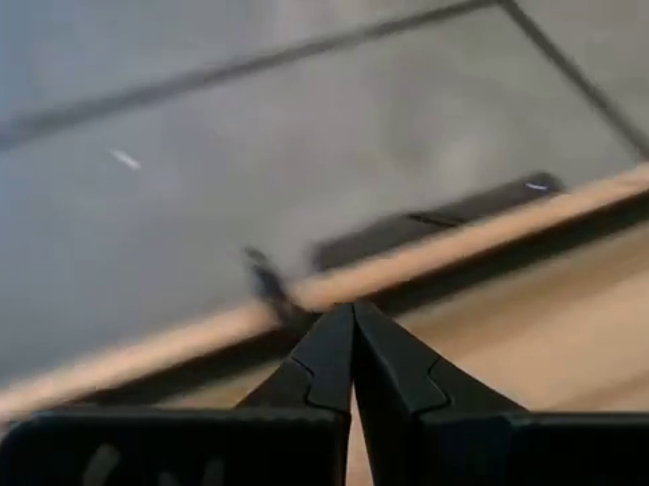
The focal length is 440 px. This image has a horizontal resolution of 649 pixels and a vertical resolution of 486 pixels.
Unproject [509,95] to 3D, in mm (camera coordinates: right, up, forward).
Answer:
(660, 530, 1578)

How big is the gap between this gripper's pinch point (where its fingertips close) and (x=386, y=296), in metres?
0.184

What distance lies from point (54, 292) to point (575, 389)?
1.336m

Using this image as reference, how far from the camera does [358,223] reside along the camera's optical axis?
131.6 cm

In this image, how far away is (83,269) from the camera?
1262mm

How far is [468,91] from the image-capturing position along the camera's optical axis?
5.212ft

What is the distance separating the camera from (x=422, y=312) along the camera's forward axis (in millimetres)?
293

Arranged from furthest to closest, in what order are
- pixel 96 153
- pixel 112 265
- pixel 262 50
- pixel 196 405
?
1. pixel 262 50
2. pixel 96 153
3. pixel 112 265
4. pixel 196 405

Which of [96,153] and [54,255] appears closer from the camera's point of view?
[54,255]

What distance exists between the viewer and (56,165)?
145.8cm

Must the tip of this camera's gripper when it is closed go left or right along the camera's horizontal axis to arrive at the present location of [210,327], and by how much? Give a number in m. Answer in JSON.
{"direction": "left", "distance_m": 0.080}

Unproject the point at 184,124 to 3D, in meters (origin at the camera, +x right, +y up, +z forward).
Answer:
(-0.492, 0.415, 1.529)

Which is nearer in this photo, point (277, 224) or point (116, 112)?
point (277, 224)

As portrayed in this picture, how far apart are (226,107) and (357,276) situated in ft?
4.652

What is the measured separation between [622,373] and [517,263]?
90 mm

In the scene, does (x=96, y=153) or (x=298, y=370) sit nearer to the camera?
(x=298, y=370)

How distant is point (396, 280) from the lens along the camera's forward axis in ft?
0.956

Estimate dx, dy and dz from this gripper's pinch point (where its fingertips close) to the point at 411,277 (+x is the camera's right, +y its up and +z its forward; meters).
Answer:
(0.050, -0.003, 0.183)

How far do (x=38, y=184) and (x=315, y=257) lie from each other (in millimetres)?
965

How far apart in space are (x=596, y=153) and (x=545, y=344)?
4.675 feet

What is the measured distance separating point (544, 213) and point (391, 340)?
27.5cm

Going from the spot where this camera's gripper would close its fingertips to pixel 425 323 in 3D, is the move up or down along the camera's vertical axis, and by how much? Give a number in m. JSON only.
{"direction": "down", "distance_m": 0.033}

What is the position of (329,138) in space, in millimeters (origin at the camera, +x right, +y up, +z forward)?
(15, 354, 1485)

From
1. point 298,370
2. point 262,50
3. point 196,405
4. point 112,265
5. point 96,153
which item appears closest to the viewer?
point 298,370

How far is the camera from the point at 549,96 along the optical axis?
157.1 cm

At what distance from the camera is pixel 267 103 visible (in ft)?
5.164

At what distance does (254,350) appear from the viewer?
10.66 inches
